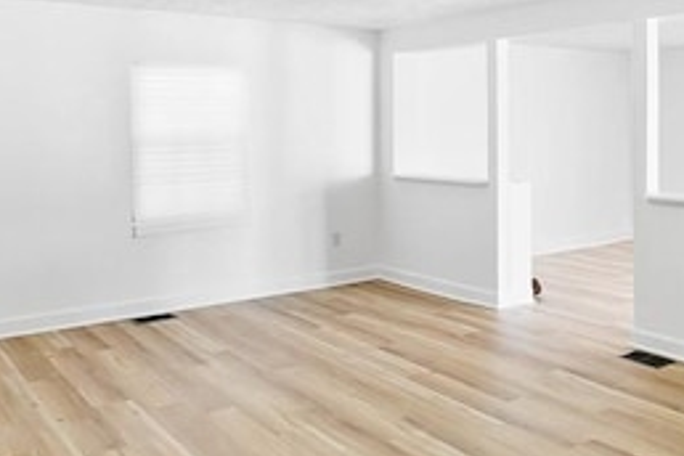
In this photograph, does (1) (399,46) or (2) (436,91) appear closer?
(1) (399,46)

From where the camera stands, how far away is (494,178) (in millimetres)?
6104

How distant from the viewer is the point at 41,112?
5958 millimetres

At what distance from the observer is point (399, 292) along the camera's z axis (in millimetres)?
6933

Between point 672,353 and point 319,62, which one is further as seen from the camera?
point 319,62

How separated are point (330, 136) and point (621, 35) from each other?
10.4 ft

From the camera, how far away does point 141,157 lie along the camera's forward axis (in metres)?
6.37

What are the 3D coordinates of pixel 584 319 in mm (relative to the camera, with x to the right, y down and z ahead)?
(1883, 695, 5722)

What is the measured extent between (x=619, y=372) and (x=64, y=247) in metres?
4.13

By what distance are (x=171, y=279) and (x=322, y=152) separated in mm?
1725

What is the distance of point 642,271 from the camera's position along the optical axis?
4.84m

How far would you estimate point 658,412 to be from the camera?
12.6ft

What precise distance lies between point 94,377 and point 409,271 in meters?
3.08

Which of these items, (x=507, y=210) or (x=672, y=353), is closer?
(x=672, y=353)

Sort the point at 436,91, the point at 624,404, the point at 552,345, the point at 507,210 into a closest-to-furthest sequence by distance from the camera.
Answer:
1. the point at 624,404
2. the point at 552,345
3. the point at 507,210
4. the point at 436,91

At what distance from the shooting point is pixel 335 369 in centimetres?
488

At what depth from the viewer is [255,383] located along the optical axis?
4720 mm

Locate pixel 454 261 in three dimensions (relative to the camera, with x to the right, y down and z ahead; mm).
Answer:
(1017, 273, 6625)

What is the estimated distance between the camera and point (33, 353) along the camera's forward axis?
5566mm

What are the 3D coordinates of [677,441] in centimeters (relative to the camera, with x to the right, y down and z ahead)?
(158, 100, 349)

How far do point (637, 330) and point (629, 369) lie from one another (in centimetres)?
50

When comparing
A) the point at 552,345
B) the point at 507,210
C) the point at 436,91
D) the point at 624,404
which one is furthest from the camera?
the point at 436,91

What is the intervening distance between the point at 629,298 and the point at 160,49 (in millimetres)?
4396
